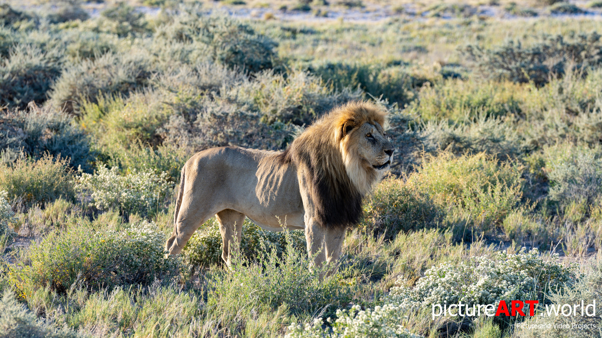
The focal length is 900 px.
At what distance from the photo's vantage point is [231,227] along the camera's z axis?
10336 mm

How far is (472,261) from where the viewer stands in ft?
32.6

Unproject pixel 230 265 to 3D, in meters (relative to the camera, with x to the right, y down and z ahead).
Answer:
(-0.74, 1.02, 9.45)

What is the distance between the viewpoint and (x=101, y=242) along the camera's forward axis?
9.56m

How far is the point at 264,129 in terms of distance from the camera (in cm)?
1956

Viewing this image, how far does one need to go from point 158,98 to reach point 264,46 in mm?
8462

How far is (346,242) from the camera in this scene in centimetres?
1227

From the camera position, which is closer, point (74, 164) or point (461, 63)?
point (74, 164)

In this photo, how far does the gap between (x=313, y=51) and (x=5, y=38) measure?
18.9 m

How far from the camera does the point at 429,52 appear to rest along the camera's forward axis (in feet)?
162

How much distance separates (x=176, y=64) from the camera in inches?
1048

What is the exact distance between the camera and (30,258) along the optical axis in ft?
30.0

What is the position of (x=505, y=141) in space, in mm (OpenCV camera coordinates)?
(4474, -593, 19656)

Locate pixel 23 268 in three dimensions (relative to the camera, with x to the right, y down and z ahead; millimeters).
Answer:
(-2869, 1028, 9289)

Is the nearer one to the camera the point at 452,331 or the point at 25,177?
the point at 452,331

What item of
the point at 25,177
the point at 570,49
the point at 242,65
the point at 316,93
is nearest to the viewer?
the point at 25,177

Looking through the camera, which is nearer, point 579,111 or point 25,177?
point 25,177

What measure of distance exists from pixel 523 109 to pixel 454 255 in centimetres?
1458

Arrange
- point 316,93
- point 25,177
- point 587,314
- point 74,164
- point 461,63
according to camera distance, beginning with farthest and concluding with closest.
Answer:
point 461,63 > point 316,93 > point 74,164 > point 25,177 > point 587,314

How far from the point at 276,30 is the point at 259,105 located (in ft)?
116

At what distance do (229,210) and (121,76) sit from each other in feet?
50.7

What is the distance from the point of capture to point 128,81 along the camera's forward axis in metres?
25.2

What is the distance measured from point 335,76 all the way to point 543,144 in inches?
326
